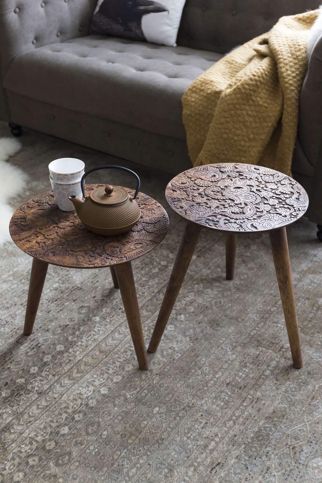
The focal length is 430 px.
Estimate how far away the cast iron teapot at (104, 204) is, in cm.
93.2
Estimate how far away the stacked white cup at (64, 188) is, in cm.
101.5
